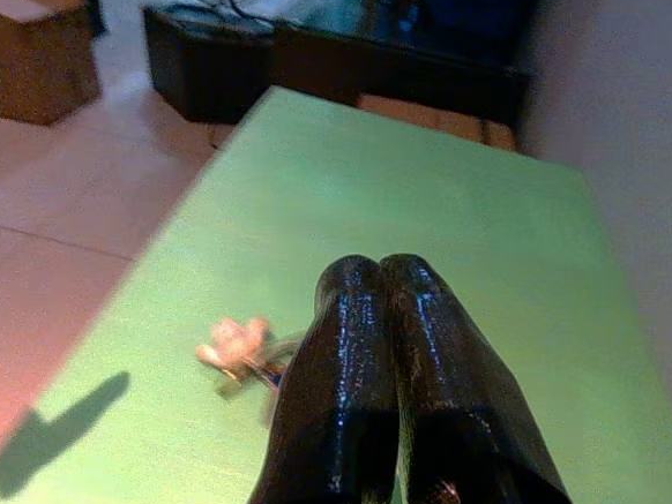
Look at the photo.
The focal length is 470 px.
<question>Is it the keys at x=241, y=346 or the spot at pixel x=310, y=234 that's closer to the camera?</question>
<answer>the keys at x=241, y=346</answer>
